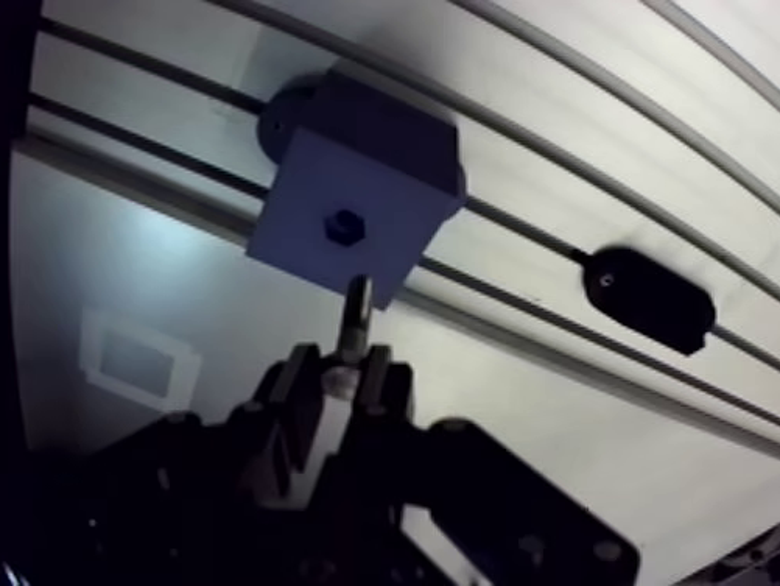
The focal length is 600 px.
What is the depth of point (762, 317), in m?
0.39
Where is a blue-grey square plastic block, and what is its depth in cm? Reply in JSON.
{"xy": [366, 194], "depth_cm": 24.7}
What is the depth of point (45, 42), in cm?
25.2
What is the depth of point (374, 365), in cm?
15.8
